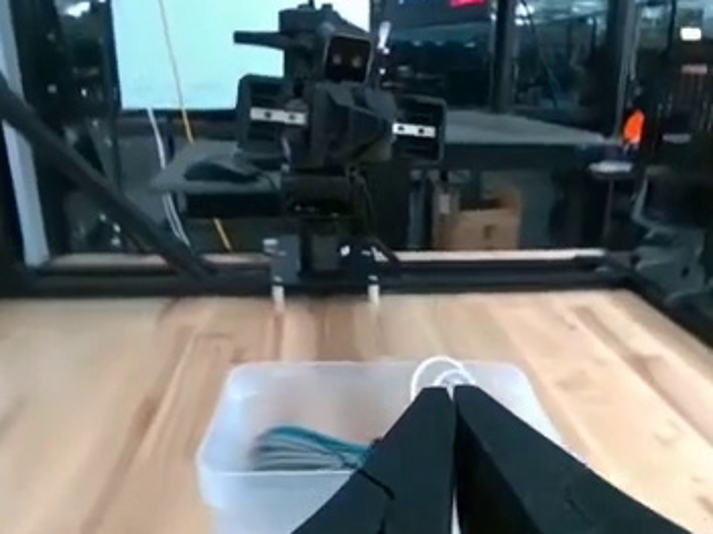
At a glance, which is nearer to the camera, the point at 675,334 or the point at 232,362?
the point at 232,362

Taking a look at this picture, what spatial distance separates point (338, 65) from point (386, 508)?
570mm

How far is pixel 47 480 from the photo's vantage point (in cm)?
41.7

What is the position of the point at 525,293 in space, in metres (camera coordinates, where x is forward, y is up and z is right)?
(0.790, -0.032, 0.207)

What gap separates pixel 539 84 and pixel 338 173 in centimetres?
329.0

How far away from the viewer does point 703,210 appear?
8.919 feet

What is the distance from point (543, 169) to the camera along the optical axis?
47.22 inches

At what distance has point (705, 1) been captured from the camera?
369.2 cm

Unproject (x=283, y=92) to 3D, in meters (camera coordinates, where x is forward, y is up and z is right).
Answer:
(0.553, 0.144, -0.059)

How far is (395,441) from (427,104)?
56.1cm

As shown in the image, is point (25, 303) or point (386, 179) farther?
point (386, 179)

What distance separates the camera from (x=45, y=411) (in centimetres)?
50.6

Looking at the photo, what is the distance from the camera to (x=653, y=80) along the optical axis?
227.7cm

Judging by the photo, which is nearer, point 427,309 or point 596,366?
point 596,366

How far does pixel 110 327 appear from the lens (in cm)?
67.6

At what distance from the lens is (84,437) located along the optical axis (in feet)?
1.531

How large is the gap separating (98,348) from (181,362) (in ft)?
0.296
